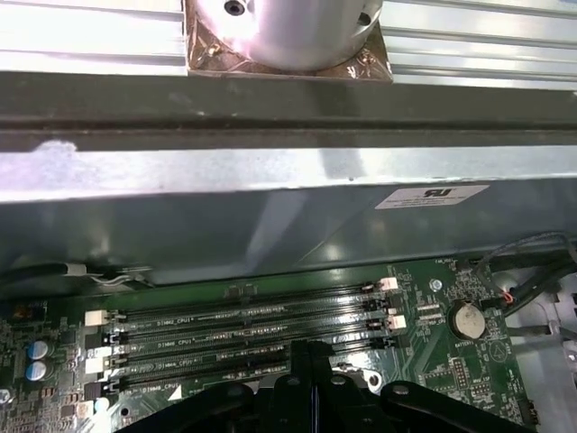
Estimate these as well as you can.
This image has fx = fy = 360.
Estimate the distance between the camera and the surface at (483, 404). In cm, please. The distance from the camera to the surface at (483, 404) is 20.4 cm.
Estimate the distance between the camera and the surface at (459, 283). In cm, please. The distance from the camera to the surface at (459, 283) is 22.4 cm.
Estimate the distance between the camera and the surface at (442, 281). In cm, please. The distance from the camera to the surface at (442, 281) is 22.2 cm.
